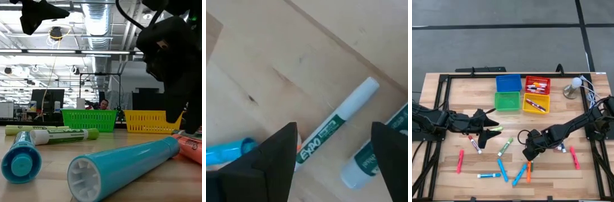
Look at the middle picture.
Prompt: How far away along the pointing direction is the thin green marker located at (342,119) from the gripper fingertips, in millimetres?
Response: 13

